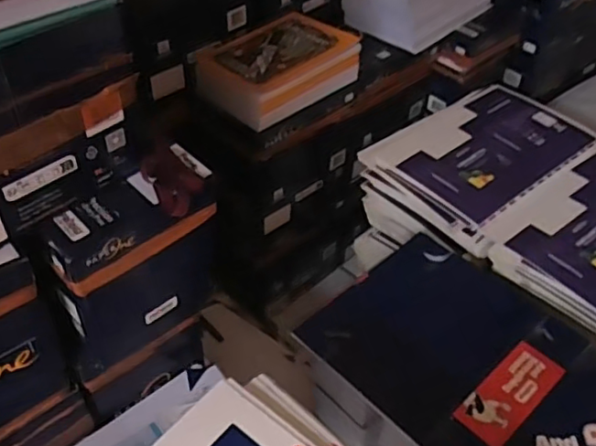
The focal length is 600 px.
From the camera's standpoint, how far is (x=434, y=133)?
1.40 metres

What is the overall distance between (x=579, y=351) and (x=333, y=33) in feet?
2.69

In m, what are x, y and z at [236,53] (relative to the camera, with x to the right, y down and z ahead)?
(-0.133, -0.367, 1.292)

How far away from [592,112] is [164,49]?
4.685 feet

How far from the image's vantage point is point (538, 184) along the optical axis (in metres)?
1.29

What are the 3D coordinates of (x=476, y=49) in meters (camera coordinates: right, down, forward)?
(0.453, -0.442, 1.557)

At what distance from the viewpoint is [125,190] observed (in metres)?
0.80

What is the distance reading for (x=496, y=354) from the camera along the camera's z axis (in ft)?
3.61

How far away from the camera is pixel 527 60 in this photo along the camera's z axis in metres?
1.80

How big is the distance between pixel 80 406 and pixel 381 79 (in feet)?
3.17

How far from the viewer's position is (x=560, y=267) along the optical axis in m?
1.14

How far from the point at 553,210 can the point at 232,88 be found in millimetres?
691

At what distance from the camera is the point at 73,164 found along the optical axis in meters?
0.72

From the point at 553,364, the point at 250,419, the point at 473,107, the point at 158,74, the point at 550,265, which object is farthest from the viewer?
the point at 473,107

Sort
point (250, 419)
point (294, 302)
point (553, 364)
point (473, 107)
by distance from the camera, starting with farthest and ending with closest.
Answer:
point (294, 302) > point (473, 107) > point (553, 364) > point (250, 419)

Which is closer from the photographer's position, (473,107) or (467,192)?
(467,192)

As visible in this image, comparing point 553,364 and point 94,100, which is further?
point 553,364

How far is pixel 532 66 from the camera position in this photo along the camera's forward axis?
1811 mm

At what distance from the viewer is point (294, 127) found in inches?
50.81

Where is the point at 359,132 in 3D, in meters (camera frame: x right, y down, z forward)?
(0.156, -0.233, 1.550)

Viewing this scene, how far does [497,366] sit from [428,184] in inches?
16.61

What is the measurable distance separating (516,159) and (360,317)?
517mm

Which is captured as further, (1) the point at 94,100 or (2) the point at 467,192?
(2) the point at 467,192
